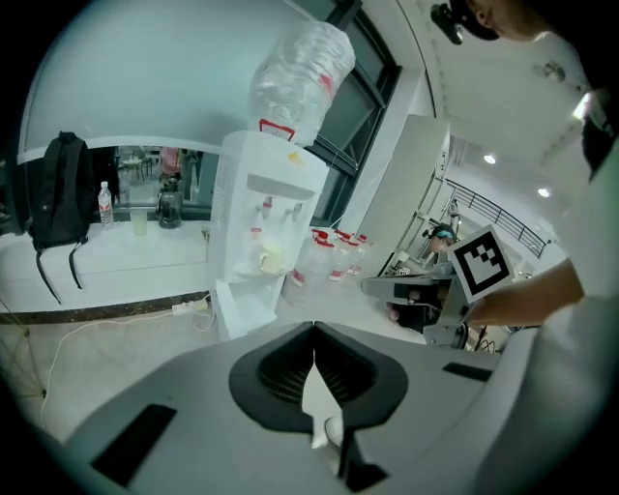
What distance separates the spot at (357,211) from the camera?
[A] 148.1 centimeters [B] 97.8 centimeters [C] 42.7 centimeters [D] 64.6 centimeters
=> [A] 148.1 centimeters
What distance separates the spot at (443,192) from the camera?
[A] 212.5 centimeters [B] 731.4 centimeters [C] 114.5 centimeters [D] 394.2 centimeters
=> [C] 114.5 centimeters
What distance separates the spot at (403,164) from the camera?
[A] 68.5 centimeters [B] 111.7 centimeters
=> [B] 111.7 centimeters
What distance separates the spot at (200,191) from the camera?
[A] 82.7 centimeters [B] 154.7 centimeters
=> [A] 82.7 centimeters
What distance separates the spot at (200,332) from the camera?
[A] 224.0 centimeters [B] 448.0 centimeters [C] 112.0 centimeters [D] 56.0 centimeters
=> [D] 56.0 centimeters
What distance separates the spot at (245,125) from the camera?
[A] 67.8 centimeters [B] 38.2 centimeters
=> [A] 67.8 centimeters
